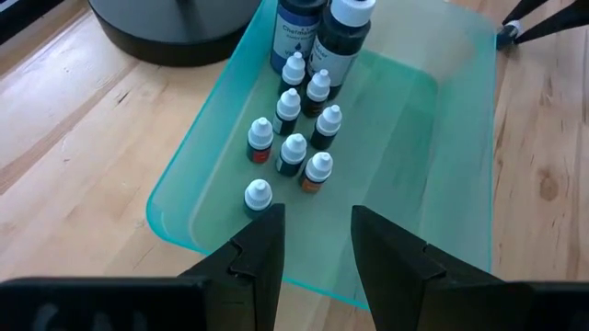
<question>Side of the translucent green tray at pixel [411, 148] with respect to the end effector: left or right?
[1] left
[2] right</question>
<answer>[2] right</answer>
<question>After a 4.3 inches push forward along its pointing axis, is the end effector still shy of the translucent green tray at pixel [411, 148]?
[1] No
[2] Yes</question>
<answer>[2] Yes</answer>
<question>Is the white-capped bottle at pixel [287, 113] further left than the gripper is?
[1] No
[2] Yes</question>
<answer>[2] Yes</answer>
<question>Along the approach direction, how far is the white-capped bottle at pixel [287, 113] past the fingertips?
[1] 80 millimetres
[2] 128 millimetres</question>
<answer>[2] 128 millimetres</answer>
